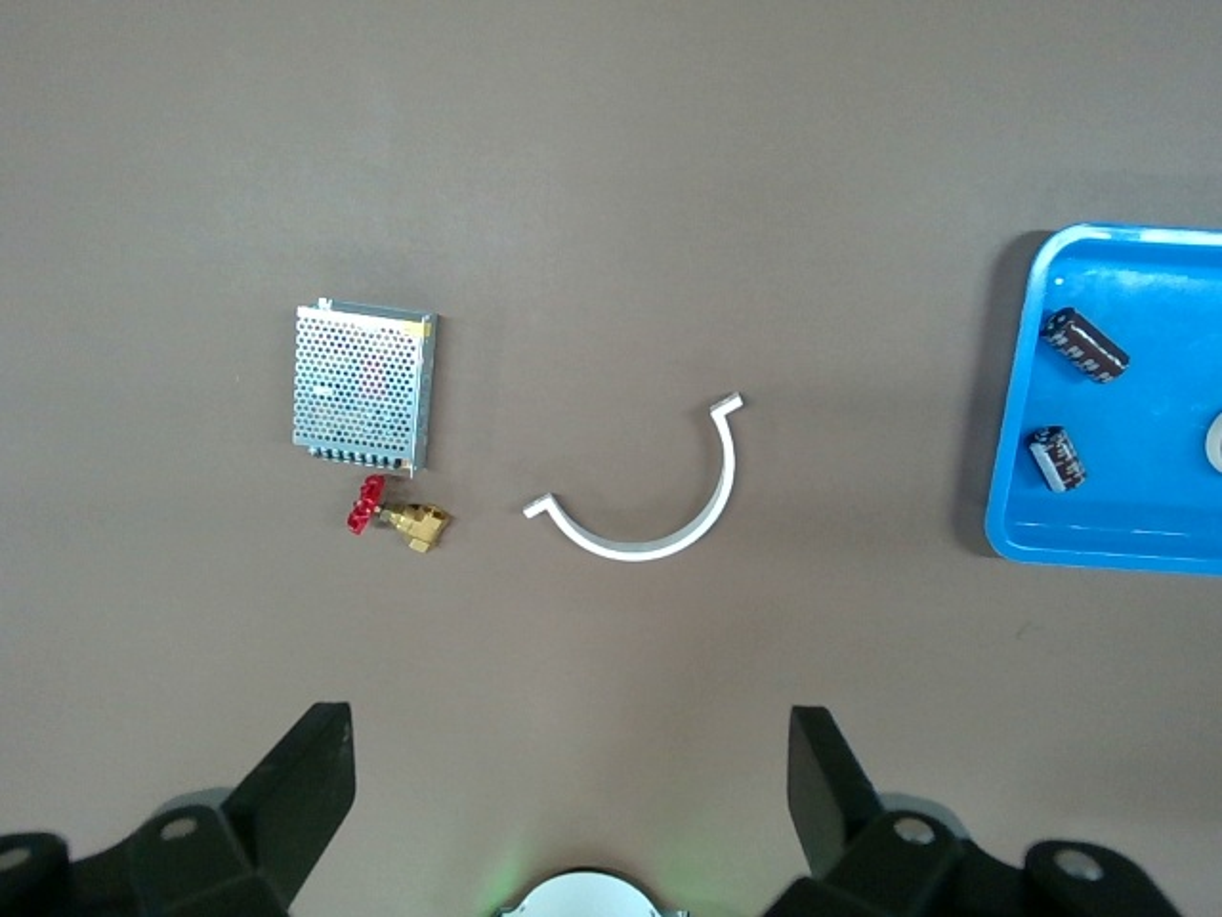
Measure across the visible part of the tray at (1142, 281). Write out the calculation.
Physical size ≈ 26.3 cm
Edge pixels: (1102, 566), (1122, 226)
Size in the image = √((1122 − 1102)² + (566 − 226)²) = 341 px
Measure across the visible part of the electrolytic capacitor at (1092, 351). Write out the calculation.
Physical size ≈ 6.8 cm
Edge pixels: (1050, 316), (1118, 374)
Size in the image = √((1118 − 1050)² + (374 − 316)²) = 89 px
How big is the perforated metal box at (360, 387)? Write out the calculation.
Physical size ≈ 12.4 cm
Edge pixels: (354, 462), (367, 306)
Size in the image = √((367 − 354)² + (462 − 306)²) = 157 px
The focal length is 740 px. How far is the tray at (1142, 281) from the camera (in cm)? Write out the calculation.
Depth = focal length × physical size / size in the image = 740 × 26.3 / 341 = 57.1 cm
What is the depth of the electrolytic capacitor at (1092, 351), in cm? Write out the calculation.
Depth = focal length × physical size / size in the image = 740 × 6.8 / 89 = 56.5 cm
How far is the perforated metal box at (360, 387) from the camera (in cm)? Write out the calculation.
Depth = focal length × physical size / size in the image = 740 × 12.4 / 157 = 58.4 cm
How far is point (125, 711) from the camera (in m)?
0.691
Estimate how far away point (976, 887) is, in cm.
9.9
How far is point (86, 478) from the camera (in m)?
0.640
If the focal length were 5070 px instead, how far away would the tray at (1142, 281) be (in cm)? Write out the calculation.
Depth = focal length × physical size / size in the image = 5070 × 26.3 / 341 = 391.0 cm
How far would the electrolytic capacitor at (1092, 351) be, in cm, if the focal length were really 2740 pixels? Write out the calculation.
Depth = focal length × physical size / size in the image = 2740 × 6.8 / 89 = 209.3 cm
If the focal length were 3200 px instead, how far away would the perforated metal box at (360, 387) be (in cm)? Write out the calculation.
Depth = focal length × physical size / size in the image = 3200 × 12.4 / 157 = 252.7 cm
